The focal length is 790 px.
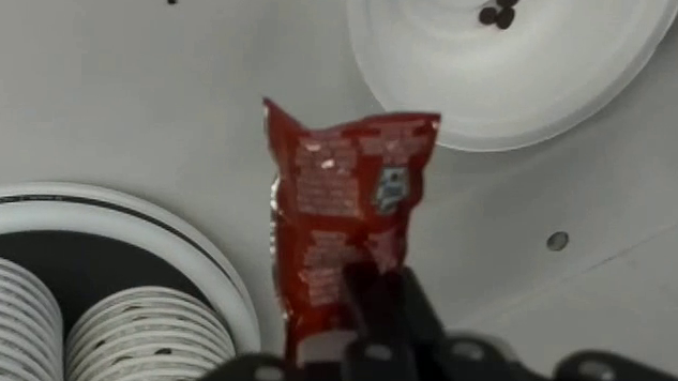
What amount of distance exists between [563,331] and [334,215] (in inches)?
16.16

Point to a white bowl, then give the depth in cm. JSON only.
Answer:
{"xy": [514, 77], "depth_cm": 40.6}

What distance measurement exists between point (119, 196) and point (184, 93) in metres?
0.060

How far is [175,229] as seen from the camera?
385mm

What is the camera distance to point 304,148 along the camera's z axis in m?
0.149

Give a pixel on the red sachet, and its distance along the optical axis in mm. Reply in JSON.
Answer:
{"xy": [342, 184], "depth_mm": 151}

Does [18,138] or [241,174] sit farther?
[241,174]

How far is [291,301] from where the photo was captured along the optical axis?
16.0cm

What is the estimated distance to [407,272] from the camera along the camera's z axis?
0.540 feet

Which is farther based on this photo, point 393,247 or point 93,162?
point 93,162

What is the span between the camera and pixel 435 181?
0.445 m

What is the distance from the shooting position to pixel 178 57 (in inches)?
14.51

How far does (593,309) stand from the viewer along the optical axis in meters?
0.524

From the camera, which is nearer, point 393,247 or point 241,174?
point 393,247

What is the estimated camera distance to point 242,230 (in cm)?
42.3

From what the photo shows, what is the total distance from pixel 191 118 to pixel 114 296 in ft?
0.321

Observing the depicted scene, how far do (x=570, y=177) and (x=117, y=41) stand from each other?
268 millimetres

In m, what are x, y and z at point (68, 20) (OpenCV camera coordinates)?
(-0.122, -0.077, 0.345)

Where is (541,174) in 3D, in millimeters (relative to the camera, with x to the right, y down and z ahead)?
(113, -8, 465)
